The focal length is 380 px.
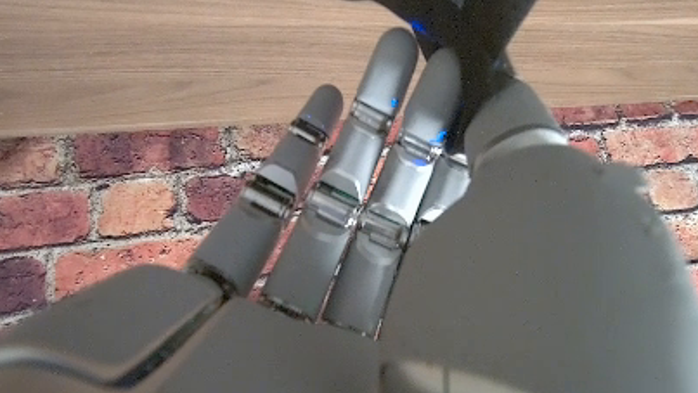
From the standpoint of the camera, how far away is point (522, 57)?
44.3 centimetres

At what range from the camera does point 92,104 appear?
43.9 cm

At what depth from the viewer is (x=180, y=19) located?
0.345m

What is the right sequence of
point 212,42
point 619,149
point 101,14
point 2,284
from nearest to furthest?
point 101,14
point 212,42
point 2,284
point 619,149

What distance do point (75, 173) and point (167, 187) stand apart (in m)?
0.106

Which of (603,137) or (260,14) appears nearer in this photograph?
(260,14)

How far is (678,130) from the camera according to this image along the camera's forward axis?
57.6cm

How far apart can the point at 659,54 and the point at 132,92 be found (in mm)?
612

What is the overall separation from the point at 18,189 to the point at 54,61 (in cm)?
20.1

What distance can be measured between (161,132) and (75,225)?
0.143m

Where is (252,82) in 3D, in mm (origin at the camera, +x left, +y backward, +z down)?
(101, -431, -110)

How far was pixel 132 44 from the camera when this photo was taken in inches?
14.39

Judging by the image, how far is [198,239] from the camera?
489mm

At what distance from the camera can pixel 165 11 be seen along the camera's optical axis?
0.336 m

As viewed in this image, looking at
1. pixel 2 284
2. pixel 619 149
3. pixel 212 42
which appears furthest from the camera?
pixel 619 149

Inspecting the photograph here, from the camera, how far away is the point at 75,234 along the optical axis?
1.578 feet

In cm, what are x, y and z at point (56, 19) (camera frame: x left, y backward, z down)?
(22.7, -33.3, -12.5)

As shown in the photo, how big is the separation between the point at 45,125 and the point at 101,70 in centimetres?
13.5

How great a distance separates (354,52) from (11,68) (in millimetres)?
307

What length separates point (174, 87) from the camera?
42.5 cm

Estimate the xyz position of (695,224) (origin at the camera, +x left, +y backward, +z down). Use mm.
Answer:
(-504, -520, 37)

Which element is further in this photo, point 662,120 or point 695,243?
point 662,120

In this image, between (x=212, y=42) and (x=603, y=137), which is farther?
(x=603, y=137)
